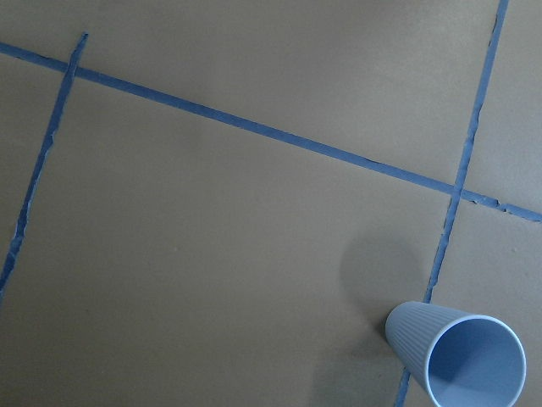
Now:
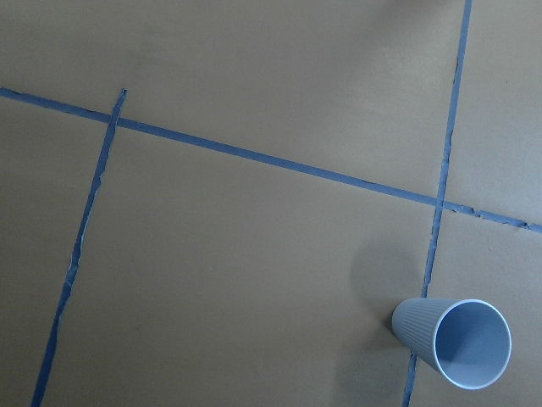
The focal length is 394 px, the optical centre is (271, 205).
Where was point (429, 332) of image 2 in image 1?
[423, 350]
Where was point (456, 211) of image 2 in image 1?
[477, 203]
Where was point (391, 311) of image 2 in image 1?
[386, 314]
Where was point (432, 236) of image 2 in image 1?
[444, 231]
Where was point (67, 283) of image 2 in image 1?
[10, 254]
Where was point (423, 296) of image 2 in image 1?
[426, 300]
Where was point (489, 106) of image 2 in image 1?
[531, 77]
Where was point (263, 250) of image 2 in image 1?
[238, 233]
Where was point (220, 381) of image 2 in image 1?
[178, 379]
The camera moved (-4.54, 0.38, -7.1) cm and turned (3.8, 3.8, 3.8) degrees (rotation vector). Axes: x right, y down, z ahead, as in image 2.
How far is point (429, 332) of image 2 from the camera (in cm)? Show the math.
Match in image 1: (423, 350)
Lens distortion: small
With the camera's turn undone = (423, 350) rotated by (-3.8, -3.8, -3.8) degrees = (407, 367)
Disparity in y = 367 - 332 = 35 px
Pixels from centre = 367 - 205 = 162 px
Depth = (focal length * move down - pixels from centre * move ahead) / disparity = (394 * 0.38 - 162 * (-7.1)) / 35 = (149.72 - (-1150.2)) / 35 = 1299.92 / 35 = 37.1 cm
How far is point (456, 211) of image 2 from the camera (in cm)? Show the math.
Match in image 1: (477, 203)
Lens distortion: small
With the camera's turn undone = (477, 203) rotated by (-3.8, -3.8, -3.8) degrees = (445, 216)
Disparity in x = 445 - 456 = -11 px
Pixels from centre = 445 - 271 = 174 px
Depth = (focal length * move right - pixels from centre * move ahead) / disparity = (394 * (-4.54) - 174 * (-7.1)) / (-11) = (-1788.76 - (-1235.4)) / (-11) = -553.36 / (-11) = 50.3 cm
